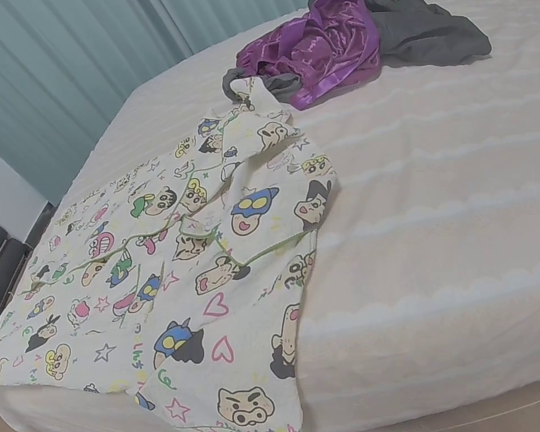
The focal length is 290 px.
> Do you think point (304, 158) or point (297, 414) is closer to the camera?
Point (297, 414)
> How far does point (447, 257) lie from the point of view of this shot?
0.213 m
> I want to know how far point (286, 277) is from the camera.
0.236 m
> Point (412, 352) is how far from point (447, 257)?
0.079 m
